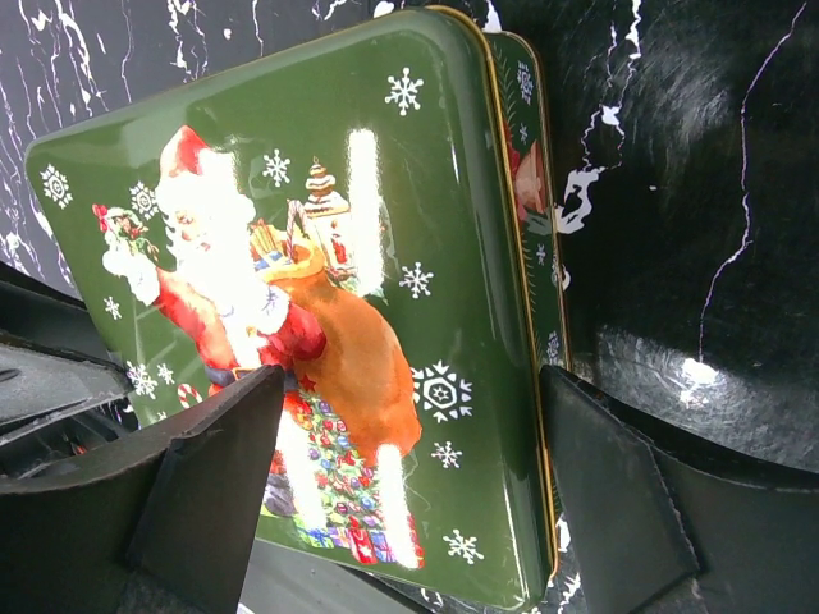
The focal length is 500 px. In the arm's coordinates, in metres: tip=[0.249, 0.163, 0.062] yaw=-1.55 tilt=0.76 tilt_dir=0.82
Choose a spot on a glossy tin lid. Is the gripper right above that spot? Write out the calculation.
Glossy tin lid: pixel (300, 211)
Going straight down, the gripper lands at: (408, 377)
Offset right in the picture ≈ -0.023 m
Offset up in the picture ≈ 0.048 m
Picture right, in the arm's axes = (cos(yaw), sin(yaw)) = (cos(-1.55), sin(-1.55)) = (0.021, -1.000)
Picture up, in the arm's axes = (-sin(yaw), cos(yaw)) = (1.000, 0.021)
Move = offset right · picture right + offset up · picture up = -0.023 · (0.021, -1.000) + 0.048 · (1.000, 0.021) = (0.048, 0.024) m
Goal = tip + move = (0.249, 0.163) + (0.048, 0.024) = (0.297, 0.187) m
Length of the move = √(0.048² + 0.024²) = 0.054 m
Lined up (within 0.02 m)? 0.054 ≥ 0.02, so no
